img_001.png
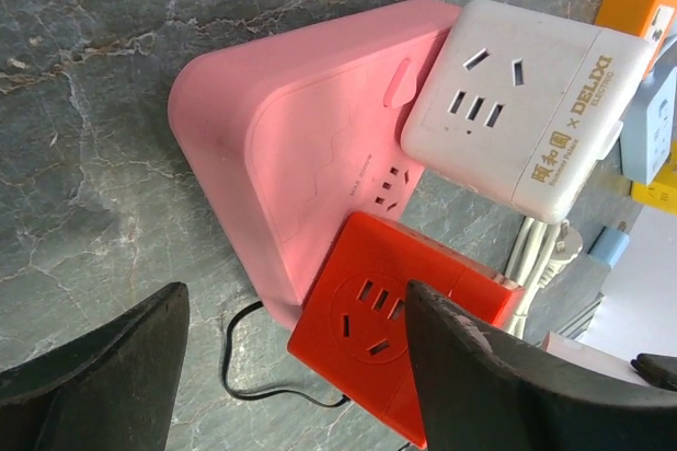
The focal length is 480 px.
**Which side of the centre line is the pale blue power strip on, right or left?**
Right

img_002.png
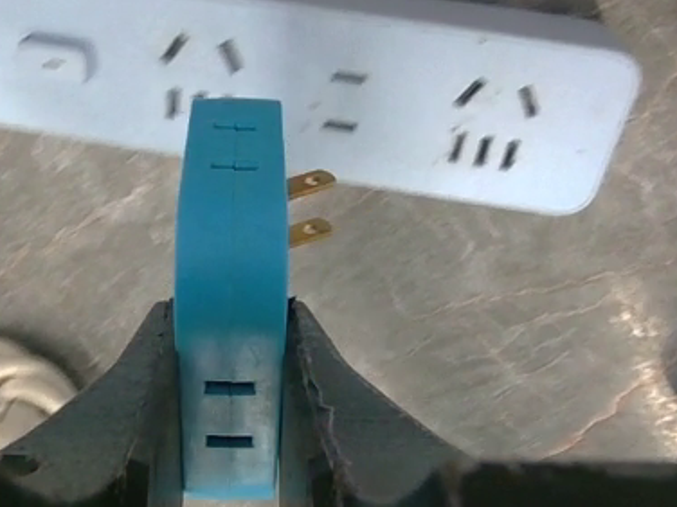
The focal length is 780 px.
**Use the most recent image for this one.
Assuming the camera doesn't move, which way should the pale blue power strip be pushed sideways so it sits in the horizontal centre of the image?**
Left

